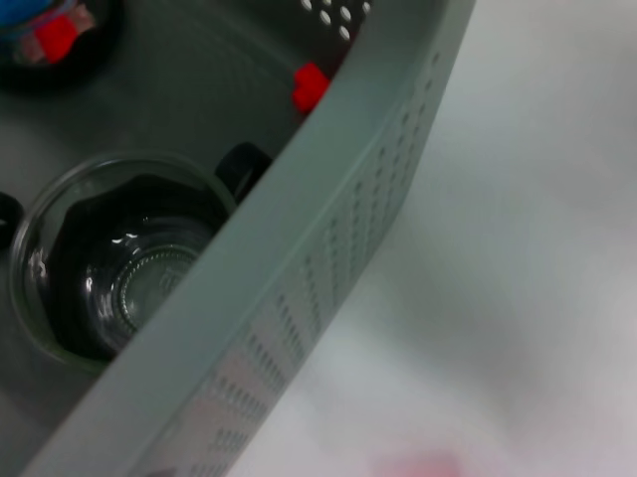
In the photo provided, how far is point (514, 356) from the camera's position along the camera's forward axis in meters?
0.228

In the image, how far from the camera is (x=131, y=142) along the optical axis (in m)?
0.261

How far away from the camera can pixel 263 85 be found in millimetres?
267

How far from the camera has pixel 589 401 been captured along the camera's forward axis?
0.729 ft

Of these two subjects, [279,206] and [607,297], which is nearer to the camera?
[279,206]

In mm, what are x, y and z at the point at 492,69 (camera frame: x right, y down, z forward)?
(79, -76, 267)

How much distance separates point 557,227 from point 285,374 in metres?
0.126

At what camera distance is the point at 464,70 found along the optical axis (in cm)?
26.7

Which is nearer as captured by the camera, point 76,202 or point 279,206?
point 279,206

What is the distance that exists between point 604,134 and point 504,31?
0.209 feet

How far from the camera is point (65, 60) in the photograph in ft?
0.867

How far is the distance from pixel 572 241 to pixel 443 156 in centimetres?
6.1

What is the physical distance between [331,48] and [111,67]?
3.88 inches

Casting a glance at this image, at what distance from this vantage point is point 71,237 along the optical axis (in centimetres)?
21.3

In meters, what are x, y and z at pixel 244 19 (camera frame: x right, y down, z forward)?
(-0.031, -0.100, 0.275)

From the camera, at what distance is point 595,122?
25.7cm

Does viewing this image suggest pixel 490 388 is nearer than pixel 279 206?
No
